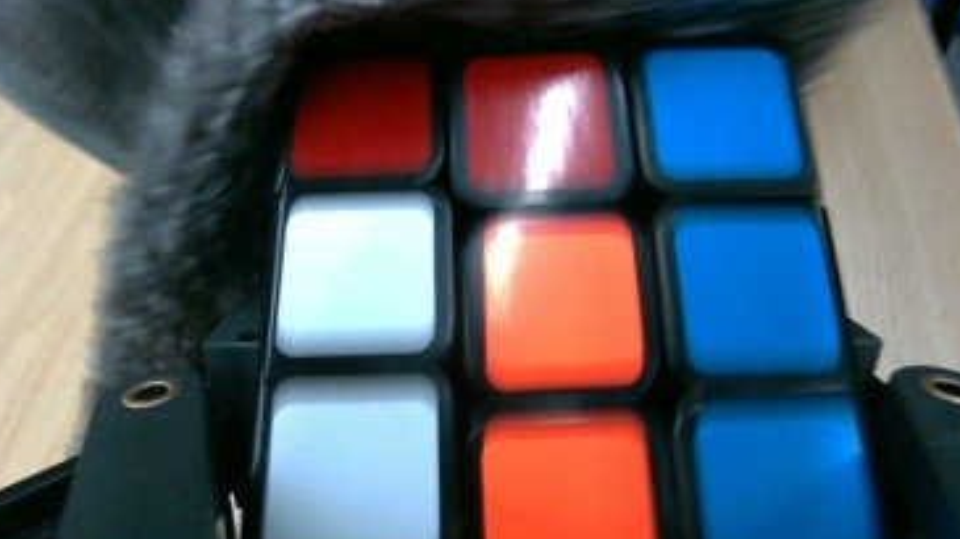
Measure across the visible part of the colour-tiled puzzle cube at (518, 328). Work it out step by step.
Real span ≈ 7.1 cm
Edge pixels: (267, 334), (846, 322)
Apparent span = √((846 − 267)² + (334 − 322)²) = 579 px
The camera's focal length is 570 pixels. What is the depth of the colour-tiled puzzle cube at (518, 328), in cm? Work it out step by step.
Depth = focal length × real span ÷ apparent span = 570 × 7.1 ÷ 579 = 7.0 cm
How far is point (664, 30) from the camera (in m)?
0.075
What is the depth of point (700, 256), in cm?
7.0
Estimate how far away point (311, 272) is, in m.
0.072
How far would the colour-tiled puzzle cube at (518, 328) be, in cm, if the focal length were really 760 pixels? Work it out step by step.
Depth = focal length × real span ÷ apparent span = 760 × 7.1 ÷ 579 = 9.3 cm
